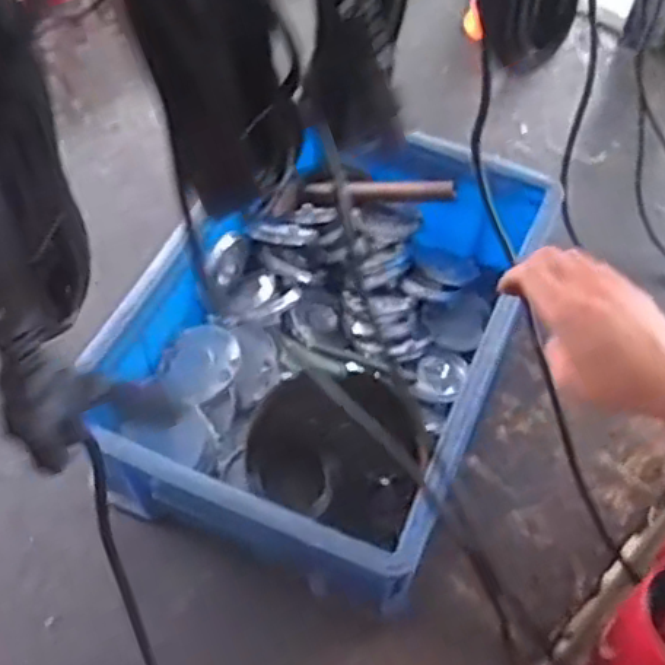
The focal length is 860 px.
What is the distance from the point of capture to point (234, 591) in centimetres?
71.6

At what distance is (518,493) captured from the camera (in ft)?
2.63

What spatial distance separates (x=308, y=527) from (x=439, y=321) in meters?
0.30

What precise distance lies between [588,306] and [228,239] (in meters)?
0.35

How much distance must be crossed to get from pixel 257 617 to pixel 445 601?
15.5 centimetres

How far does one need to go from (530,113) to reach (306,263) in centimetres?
42.8

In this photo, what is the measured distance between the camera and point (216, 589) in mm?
715

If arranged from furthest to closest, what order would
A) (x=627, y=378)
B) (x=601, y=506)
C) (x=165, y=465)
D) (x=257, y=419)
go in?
(x=601, y=506), (x=257, y=419), (x=165, y=465), (x=627, y=378)

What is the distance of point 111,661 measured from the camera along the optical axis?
71.2 centimetres

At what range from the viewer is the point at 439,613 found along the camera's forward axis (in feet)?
2.35

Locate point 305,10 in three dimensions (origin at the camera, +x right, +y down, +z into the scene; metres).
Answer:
(-0.014, -0.167, 0.439)

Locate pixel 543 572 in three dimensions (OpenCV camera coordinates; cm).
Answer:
(18.2, 20.6, 74.8)

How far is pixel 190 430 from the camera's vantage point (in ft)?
2.33

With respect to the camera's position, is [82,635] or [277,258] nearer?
[82,635]

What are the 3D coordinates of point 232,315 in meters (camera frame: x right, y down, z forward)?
(-0.092, -0.016, 0.802)

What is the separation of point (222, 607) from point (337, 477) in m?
0.14

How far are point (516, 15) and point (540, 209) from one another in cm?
28.5

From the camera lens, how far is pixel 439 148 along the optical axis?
0.81 metres

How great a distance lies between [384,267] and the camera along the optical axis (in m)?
0.84

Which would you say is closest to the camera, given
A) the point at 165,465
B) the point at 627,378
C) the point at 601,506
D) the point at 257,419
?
the point at 627,378

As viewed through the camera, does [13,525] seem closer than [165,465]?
No

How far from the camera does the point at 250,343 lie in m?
0.79
